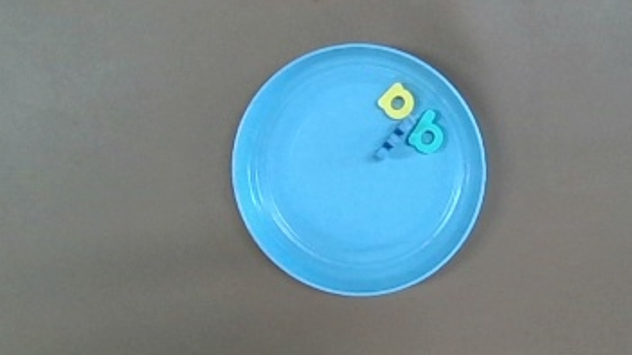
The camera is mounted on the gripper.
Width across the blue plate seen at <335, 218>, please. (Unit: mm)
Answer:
Looks like 199 mm.
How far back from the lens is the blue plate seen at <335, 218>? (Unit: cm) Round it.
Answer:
The depth is 57 cm.
